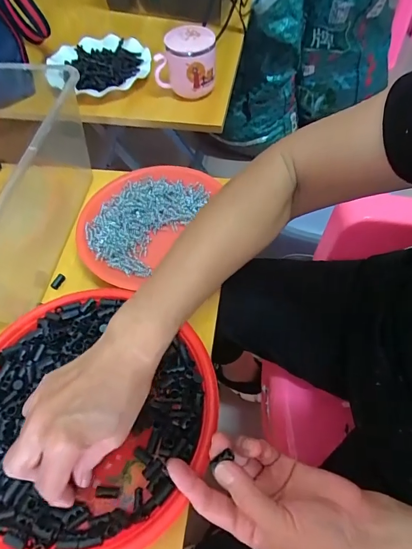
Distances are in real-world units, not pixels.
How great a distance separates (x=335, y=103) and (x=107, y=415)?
123.5 centimetres

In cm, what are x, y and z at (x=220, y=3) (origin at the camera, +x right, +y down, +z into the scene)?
(3.2, -59.7, 80.8)

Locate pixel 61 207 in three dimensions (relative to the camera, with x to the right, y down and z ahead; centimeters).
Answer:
(-19.3, -9.0, 48.9)

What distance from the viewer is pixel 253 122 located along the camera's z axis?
1.150m

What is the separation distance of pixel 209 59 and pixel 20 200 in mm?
369

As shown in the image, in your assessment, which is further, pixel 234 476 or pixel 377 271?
pixel 377 271

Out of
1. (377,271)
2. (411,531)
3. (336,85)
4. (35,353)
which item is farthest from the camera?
(336,85)

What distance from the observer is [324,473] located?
0.962 ft

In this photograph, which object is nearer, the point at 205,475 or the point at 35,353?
the point at 205,475

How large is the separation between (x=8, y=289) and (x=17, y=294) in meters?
0.011

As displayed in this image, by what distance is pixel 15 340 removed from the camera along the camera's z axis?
379 millimetres

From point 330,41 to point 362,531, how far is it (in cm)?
113.5

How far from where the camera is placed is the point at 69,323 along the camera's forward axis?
0.384 m

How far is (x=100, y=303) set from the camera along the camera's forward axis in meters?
0.394

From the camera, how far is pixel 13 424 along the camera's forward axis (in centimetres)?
33.1

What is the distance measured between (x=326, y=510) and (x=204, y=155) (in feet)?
3.840

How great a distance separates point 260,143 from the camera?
1.214 m

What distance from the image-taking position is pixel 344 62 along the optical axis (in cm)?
107.2

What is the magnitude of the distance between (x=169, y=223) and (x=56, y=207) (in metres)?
0.151

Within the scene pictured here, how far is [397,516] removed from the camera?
0.875 feet

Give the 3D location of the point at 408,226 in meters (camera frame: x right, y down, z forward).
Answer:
(0.261, -0.062, 0.472)

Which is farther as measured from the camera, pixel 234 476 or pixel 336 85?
pixel 336 85

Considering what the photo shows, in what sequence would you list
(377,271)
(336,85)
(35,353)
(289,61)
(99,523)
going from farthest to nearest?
(336,85), (289,61), (377,271), (35,353), (99,523)
